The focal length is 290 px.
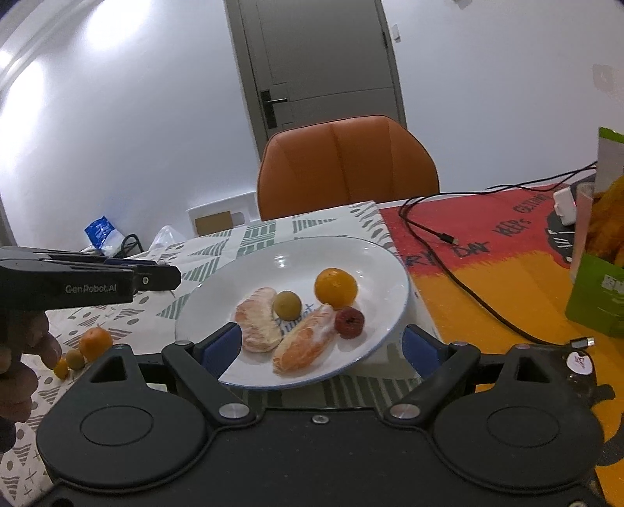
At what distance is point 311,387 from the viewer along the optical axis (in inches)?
7.84

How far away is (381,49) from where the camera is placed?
1365 millimetres

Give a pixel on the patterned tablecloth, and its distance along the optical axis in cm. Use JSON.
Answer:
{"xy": [218, 249], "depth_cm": 45.5}

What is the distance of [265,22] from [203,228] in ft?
4.41

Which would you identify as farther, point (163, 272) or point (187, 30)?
point (187, 30)

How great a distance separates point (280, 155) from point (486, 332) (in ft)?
2.16

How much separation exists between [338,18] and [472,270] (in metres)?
1.72

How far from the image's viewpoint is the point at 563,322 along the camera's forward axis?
18.8 cm

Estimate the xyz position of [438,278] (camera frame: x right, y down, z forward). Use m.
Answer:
(0.125, 0.022, 0.293)

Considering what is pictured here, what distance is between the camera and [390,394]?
179 millimetres

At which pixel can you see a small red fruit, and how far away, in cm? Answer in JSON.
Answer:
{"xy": [349, 321], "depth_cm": 22.2}

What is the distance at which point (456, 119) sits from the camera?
1002mm

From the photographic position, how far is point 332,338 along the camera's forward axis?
0.735 ft

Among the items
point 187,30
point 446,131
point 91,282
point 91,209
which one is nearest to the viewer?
point 91,282

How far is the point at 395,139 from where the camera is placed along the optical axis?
736 millimetres

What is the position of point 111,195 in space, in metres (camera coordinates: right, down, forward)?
(-1.491, -0.439, 1.644)

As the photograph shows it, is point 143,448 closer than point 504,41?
Yes

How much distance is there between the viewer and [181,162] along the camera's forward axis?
1604 millimetres

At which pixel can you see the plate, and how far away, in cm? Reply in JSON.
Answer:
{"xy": [241, 273], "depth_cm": 31.7}

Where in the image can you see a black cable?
[462, 285]

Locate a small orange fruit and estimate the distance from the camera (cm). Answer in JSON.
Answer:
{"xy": [96, 343], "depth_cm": 24.2}

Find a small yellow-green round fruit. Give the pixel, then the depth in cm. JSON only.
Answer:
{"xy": [287, 304], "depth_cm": 25.6}

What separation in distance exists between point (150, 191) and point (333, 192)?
4.874 feet
